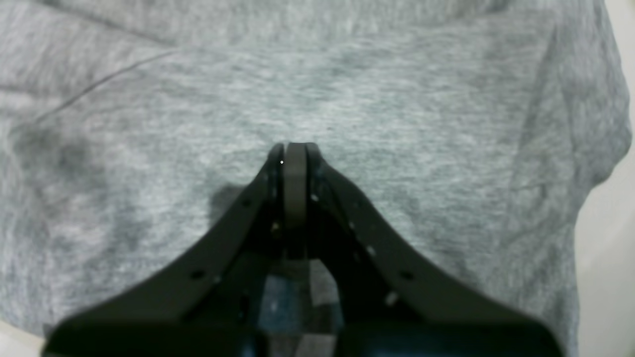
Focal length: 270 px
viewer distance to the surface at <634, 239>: 15cm
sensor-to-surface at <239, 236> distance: 7cm
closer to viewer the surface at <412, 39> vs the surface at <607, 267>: the surface at <412, 39>
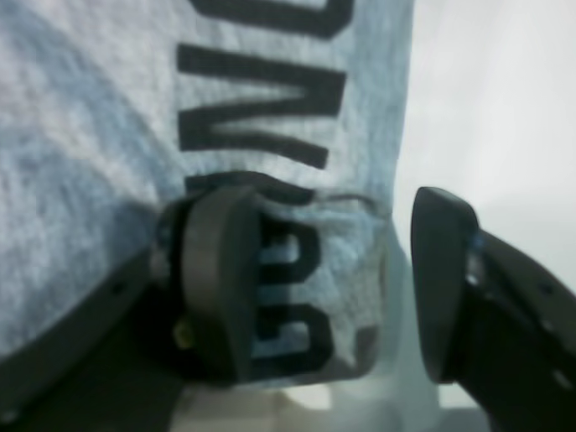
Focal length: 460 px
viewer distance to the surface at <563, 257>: 12cm
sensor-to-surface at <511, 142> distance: 11cm
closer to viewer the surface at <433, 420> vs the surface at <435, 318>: the surface at <435, 318>
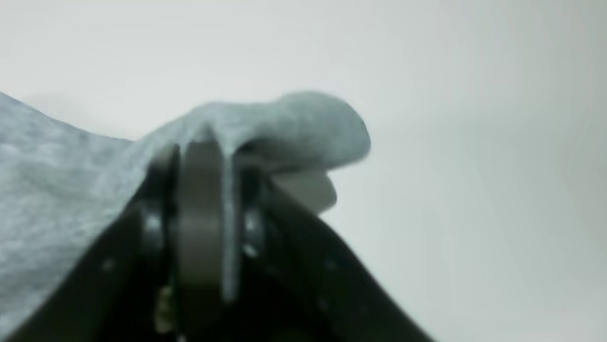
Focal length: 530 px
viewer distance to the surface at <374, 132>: 20cm
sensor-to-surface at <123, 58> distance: 19cm
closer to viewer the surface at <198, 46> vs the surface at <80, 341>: the surface at <80, 341>
